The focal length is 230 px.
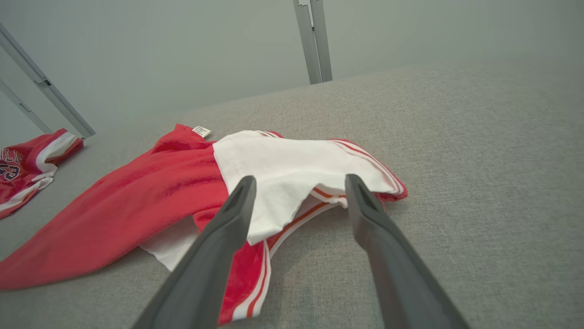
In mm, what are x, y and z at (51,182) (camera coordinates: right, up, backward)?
(-435, -32, -387)

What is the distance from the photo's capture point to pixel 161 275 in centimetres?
19.6

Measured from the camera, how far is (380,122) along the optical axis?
10.74 inches

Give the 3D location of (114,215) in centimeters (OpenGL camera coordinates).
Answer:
(-17.2, -5.0, -21.3)

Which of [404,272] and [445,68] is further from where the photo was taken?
[445,68]

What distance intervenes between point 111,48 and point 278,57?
556 mm

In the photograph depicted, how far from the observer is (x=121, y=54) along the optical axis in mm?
725

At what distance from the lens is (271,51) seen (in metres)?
0.679

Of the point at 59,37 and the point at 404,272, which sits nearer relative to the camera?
the point at 404,272

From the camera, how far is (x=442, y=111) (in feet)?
0.862

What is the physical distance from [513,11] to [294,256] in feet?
2.719

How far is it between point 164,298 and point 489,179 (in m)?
0.237

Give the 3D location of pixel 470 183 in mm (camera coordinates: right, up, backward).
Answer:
(151, -16, -186)

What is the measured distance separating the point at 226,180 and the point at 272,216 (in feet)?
0.214

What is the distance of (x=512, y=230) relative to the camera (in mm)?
154

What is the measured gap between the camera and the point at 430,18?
0.585 metres

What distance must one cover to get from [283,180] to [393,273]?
109 mm

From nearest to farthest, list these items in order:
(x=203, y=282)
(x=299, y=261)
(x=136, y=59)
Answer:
1. (x=203, y=282)
2. (x=299, y=261)
3. (x=136, y=59)

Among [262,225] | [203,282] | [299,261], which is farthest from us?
[299,261]

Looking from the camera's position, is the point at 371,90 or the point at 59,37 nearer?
the point at 371,90

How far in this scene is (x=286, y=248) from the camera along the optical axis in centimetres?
18.5

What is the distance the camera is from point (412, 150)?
227 mm

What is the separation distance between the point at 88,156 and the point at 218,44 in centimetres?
46.4
